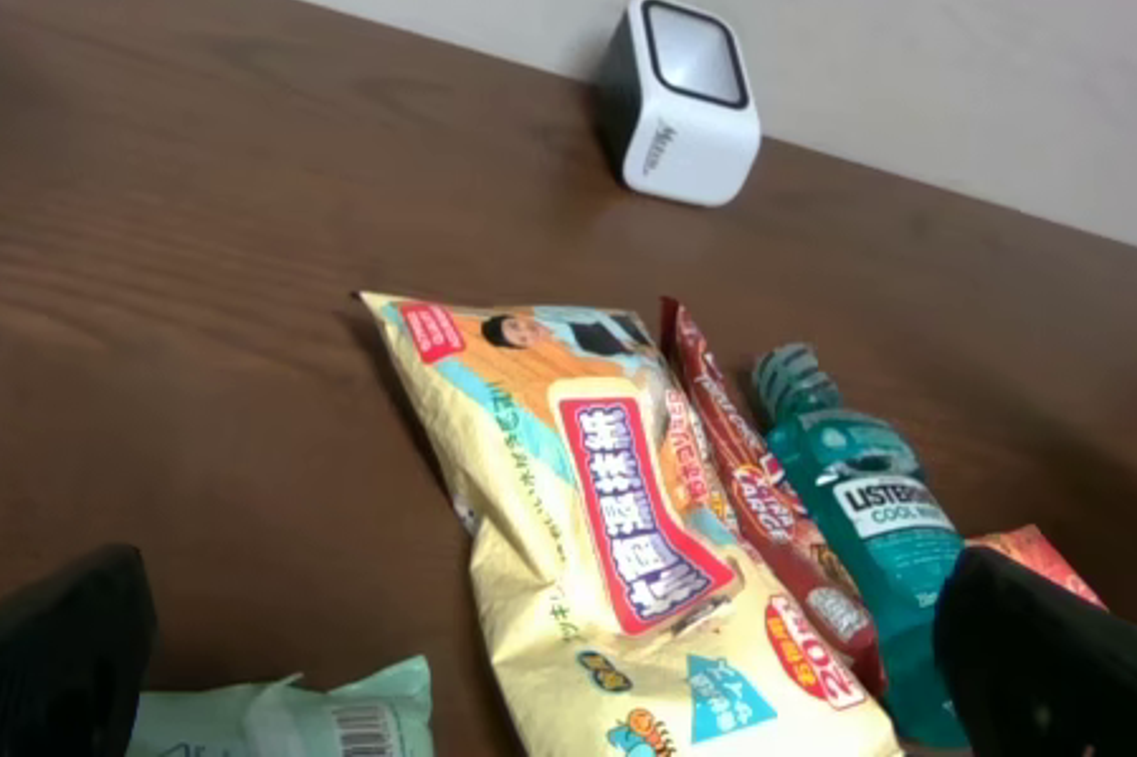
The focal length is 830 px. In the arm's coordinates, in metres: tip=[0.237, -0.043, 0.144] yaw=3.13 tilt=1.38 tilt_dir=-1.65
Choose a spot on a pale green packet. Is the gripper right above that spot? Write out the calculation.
Pale green packet: at (249, 720)
Where the gripper would land: below the image
Error right in the image ~ -0.022 m
Error up in the image ~ 0.039 m
Image right, in the arm's axes = (cos(yaw), sin(yaw)) = (cos(3.13), sin(3.13)) = (-1.000, 0.012)
Image up, in the arm's axes = (-sin(yaw), cos(yaw)) = (-0.012, -1.000)
Move = error right * image right + error up * image up = -0.022 * (-1.000, 0.012) + 0.039 * (-0.012, -1.000) = (0.022, -0.039) m
New position = tip + move = (0.237, -0.043) + (0.022, -0.039) = (0.259, -0.082) m
Distance to move = sqrt(0.022**2 + (-0.039)**2) = 0.045 m
Lined up (within 0.02 m)? 0.045 >= 0.02, so no
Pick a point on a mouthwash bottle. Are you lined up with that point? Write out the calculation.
Mouthwash bottle: at (847, 456)
Where the gripper would land: below the image
Error right in the image ~ 0.182 m
Error up in the image ~ 0.176 m
Image right, in the arm's axes = (cos(yaw), sin(yaw)) = (cos(3.13), sin(3.13)) = (-1.000, 0.012)
Image up, in the arm's axes = (-sin(yaw), cos(yaw)) = (-0.012, -1.000)
Move = error right * image right + error up * image up = 0.182 * (-1.000, 0.012) + 0.176 * (-0.012, -1.000) = (-0.184, -0.174) m
New position = tip + move = (0.237, -0.043) + (-0.184, -0.174) = (0.053, -0.217) m
Distance to move = sqrt((-0.184)**2 + (-0.174)**2) = 0.253 m
Lined up (within 0.02 m)? 0.253 >= 0.02, so no
